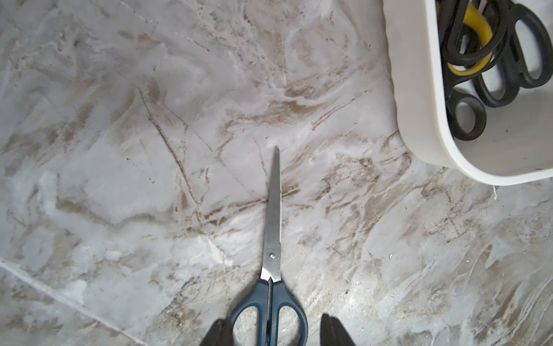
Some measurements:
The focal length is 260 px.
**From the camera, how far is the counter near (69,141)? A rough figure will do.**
It's about 19 centimeters away.

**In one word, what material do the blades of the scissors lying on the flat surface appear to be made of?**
Metal

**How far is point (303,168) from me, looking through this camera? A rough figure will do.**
It's about 21 centimeters away.

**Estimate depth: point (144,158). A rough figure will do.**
20 centimeters from the camera.

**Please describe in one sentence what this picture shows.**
A pair of scissors with dark blue handles lies on a marbled surface, near a white container holding further scissors with black and yellow handles.

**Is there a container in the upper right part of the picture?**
Yes, there is a container in the upper right part of the picture.

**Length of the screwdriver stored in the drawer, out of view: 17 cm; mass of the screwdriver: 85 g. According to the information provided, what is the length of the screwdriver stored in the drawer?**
The screwdriver stored in the drawer is 17 cm long.

